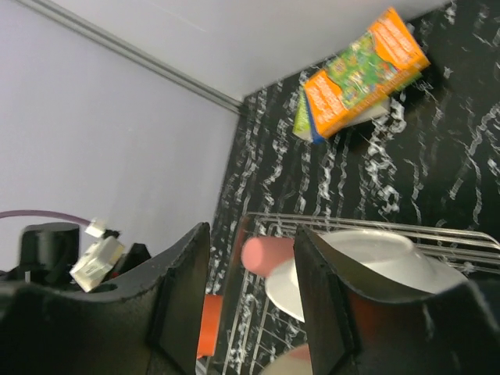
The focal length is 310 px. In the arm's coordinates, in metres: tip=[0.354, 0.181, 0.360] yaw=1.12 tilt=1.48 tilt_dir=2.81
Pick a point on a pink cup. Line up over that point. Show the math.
Pink cup: at (262, 253)
Going straight down, the gripper lands at: (498, 309)
Error right in the picture ≈ -0.234 m
Error up in the picture ≈ 0.101 m
Picture right, in the arm's axes = (cos(yaw), sin(yaw)) = (cos(1.12), sin(1.12)) = (0.436, 0.900)
Picture up, in the arm's axes = (-sin(yaw), cos(yaw)) = (-0.900, 0.436)
Move = error right × picture right + error up × picture up = -0.234 × (0.436, 0.900) + 0.101 × (-0.900, 0.436) = (-0.193, -0.167) m
Goal = tip + move = (0.354, 0.181) + (-0.193, -0.167) = (0.161, 0.014) m
Distance to move = √((-0.193)² + (-0.167)²) = 0.255 m
Already lined up (within 0.02 m)? 0.255 ≥ 0.02, so no
